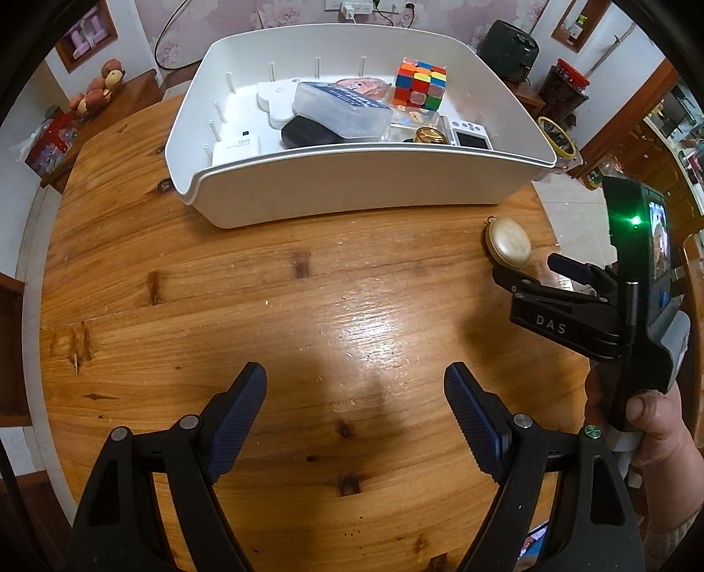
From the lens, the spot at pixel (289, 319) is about 19 centimetres away.
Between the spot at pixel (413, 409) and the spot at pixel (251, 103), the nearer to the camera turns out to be the spot at pixel (413, 409).
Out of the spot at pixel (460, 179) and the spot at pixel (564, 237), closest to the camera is the spot at pixel (460, 179).
